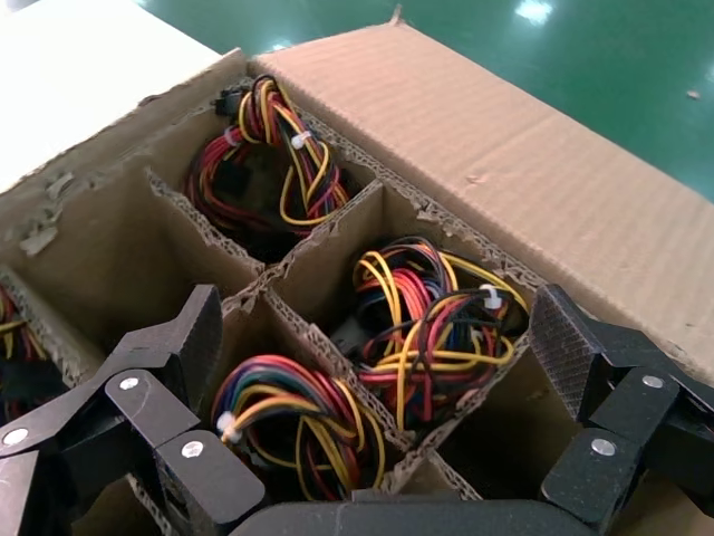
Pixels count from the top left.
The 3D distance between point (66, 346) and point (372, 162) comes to 15.5 cm.
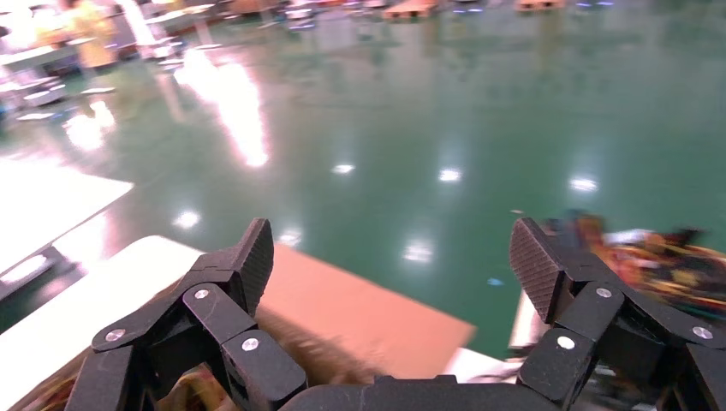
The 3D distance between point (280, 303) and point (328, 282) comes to 7.3 cm.
